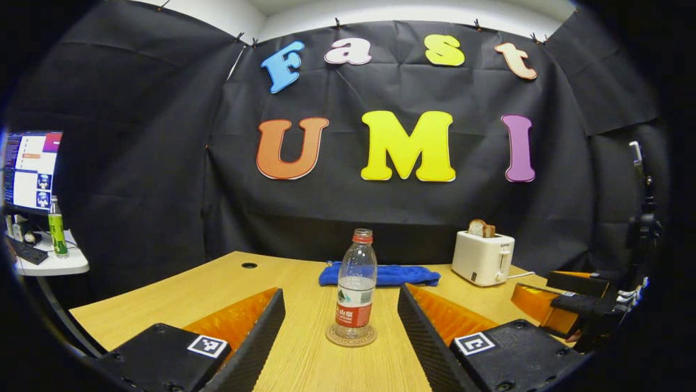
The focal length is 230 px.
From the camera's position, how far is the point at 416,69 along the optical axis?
74.3 centimetres

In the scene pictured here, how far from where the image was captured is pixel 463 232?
24.22 inches

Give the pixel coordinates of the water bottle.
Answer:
(357, 283)

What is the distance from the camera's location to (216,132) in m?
0.824

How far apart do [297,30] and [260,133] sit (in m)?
0.783

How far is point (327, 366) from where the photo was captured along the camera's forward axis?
21.8 cm

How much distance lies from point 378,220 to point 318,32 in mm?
1087

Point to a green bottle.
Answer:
(57, 229)

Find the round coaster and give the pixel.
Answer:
[351, 337]

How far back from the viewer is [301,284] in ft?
1.694

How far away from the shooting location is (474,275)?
49.4 centimetres

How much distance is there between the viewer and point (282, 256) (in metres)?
0.750

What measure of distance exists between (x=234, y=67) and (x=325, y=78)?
54.4 centimetres

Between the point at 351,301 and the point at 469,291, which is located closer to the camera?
the point at 351,301

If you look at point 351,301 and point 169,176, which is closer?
point 351,301

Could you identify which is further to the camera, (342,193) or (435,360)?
(342,193)

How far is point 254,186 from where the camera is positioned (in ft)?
2.533

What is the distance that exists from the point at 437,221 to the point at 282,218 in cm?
51.9

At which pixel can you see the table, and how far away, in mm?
(289, 278), 544 mm

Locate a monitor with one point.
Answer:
(30,171)

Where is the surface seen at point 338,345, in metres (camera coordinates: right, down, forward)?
(-0.014, 0.257, 0.273)

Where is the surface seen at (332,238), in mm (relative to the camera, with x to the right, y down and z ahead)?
(-49, 157, 725)
